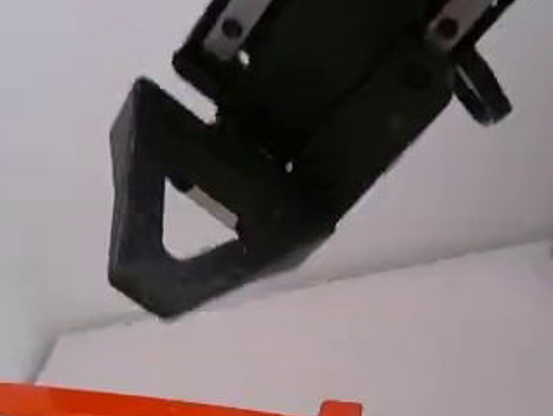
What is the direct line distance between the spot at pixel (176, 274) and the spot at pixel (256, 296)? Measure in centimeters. roughly 81.1 centimeters
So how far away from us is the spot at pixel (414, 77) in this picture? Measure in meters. 0.177 meters, roughly.
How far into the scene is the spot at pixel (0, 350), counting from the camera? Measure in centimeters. Somewhere near 80.5 centimeters.
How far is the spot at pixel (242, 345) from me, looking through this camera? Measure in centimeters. Roughly 81.8 centimeters.
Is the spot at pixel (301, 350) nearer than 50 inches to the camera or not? Yes.
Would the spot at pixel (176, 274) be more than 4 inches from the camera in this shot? Yes.
